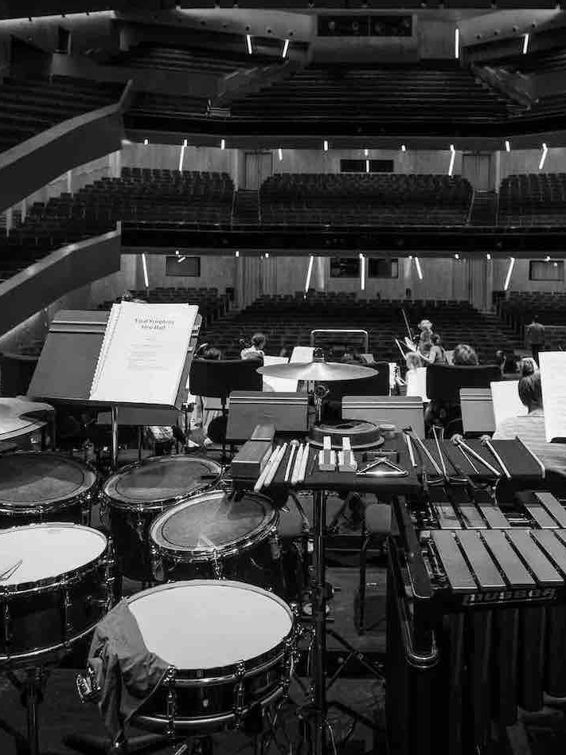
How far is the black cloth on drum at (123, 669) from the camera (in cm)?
192.5
